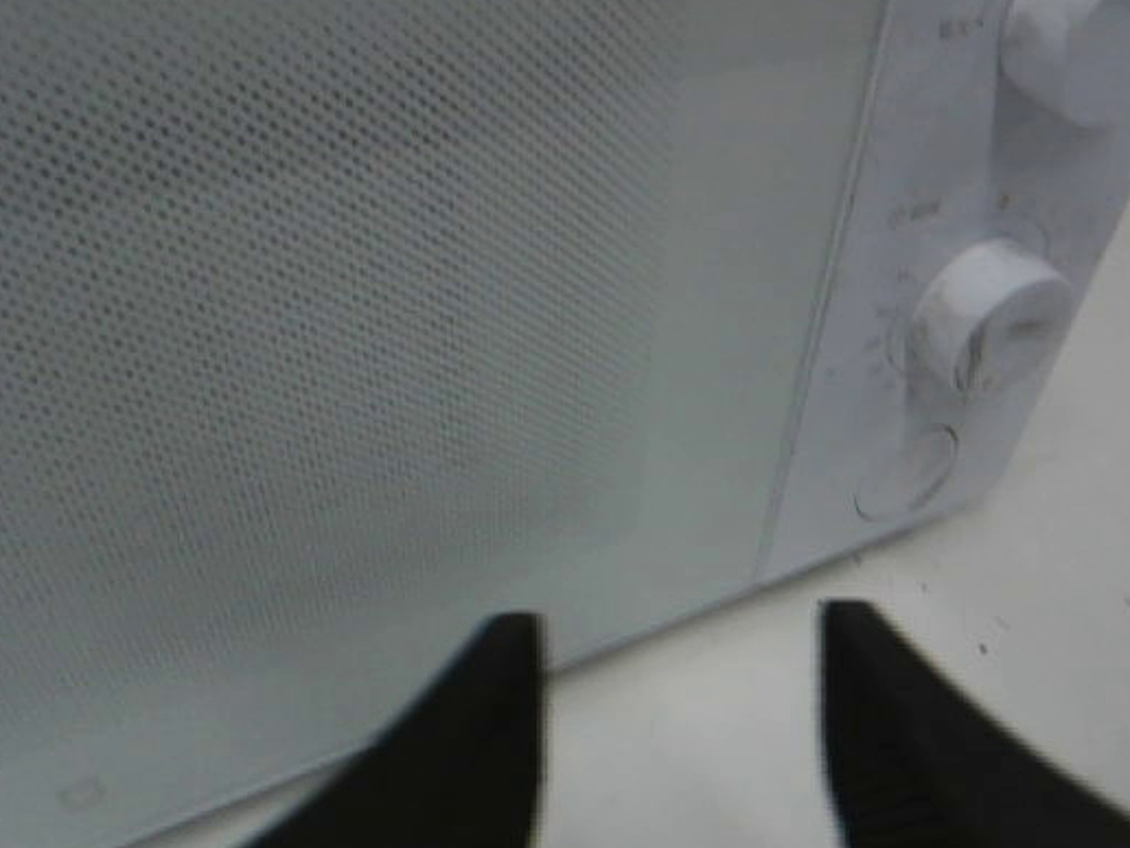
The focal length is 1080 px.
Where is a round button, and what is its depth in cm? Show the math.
Position in the image: (995, 314)
Opposite edges: (951, 384), (1030, 253)
Size in pixels = √((1030 − 951)² + (384 − 253)²) = 153 px
Physical size ≈ 3.3 cm
Depth = focal length × physical size ÷ size in pixels = 1080 × 3.3 ÷ 153 = 23.3 cm
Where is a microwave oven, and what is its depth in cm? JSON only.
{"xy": [419, 307], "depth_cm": 17.7}
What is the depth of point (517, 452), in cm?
21.1
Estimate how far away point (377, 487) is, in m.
0.198
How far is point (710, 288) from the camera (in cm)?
20.8
